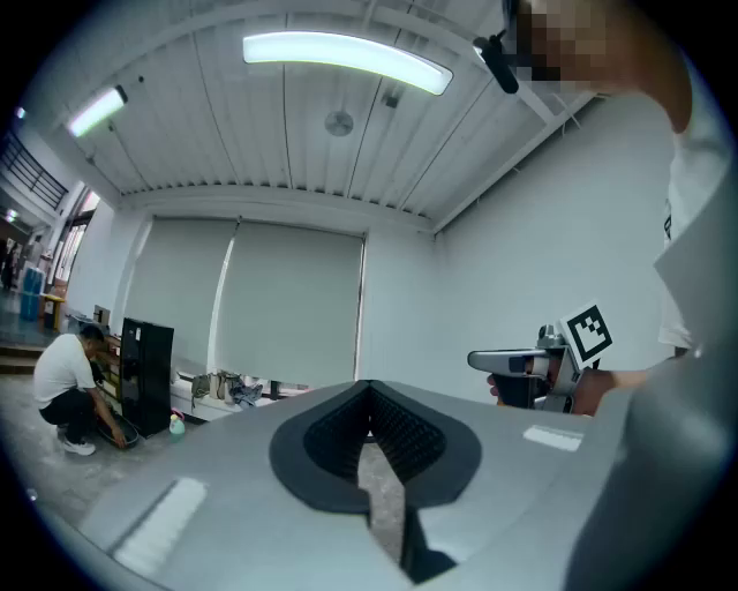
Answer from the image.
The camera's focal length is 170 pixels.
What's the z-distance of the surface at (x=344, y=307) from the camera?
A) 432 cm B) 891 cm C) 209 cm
C
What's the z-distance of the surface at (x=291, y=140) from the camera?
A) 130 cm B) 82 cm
A
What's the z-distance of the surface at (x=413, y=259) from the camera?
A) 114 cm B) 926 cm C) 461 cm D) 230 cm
D
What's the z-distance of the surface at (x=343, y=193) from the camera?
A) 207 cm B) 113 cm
A
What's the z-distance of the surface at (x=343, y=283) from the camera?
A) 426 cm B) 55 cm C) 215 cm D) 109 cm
C
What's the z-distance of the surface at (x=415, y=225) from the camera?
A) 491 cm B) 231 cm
B
